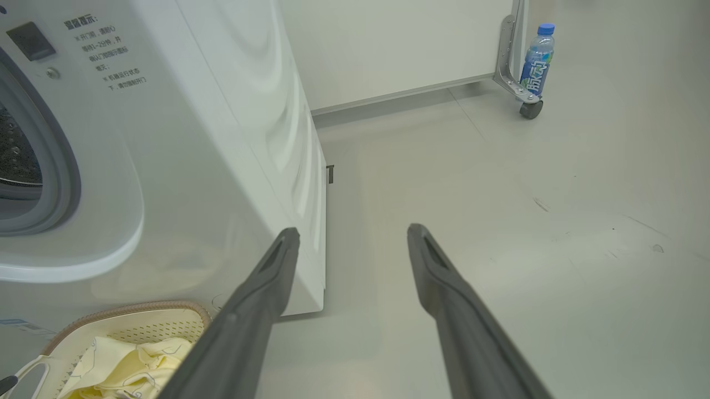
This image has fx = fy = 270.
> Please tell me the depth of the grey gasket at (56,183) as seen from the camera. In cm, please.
26.1 centimeters, roughly.
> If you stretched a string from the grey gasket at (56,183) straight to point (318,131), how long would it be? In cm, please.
Straight line: 74.3 centimeters.
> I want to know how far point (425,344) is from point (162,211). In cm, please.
They're about 40.1 centimeters apart.
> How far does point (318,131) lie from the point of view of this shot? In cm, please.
I'd estimate 95.1 centimeters.
